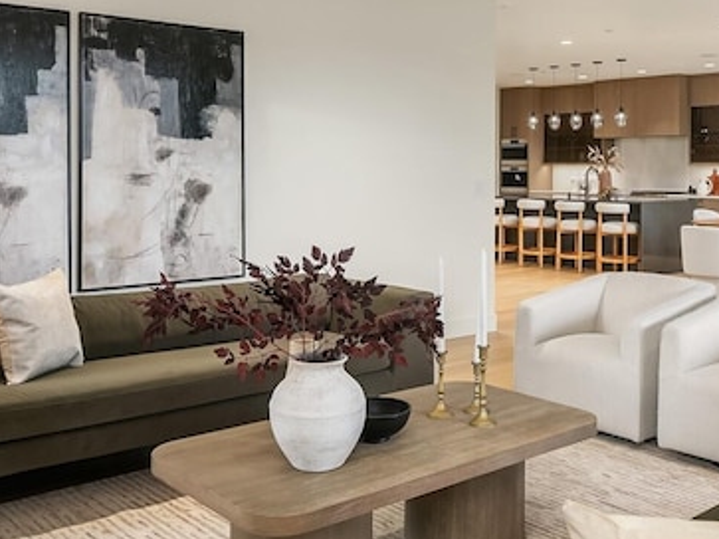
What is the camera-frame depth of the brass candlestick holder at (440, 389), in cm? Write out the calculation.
Opposite edges: (439, 352), (443, 419)
True size parallel to the image plane: about 22.9 cm
Apparent size = sqrt((443 - 439)^2 + (419 - 352)^2) = 67 px
Focal length: about 920 px
Depth = focal length * true size / apparent size = 920 * 22.9 / 67 = 314.4 cm
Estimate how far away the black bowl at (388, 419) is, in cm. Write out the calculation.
Opposite edges: (365, 418), (409, 418)
True size parallel to the image plane: about 13.7 cm
Apparent size = 409 - 365 = 44 px
Depth = focal length * true size / apparent size = 920 * 13.7 / 44 = 286.5 cm
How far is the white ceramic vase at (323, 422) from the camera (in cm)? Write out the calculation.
Opposite edges: (317, 362), (317, 472)
True size parallel to the image plane: about 30.9 cm
Apparent size = 472 - 362 = 110 px
Depth = focal length * true size / apparent size = 920 * 30.9 / 110 = 258.4 cm
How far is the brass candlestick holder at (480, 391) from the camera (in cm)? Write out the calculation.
Opposite edges: (475, 346), (481, 427)
True size parallel to the image plane: about 27.1 cm
Apparent size = sqrt((481 - 475)^2 + (427 - 346)^2) = 81 px
Depth = focal length * true size / apparent size = 920 * 27.1 / 81 = 307.8 cm
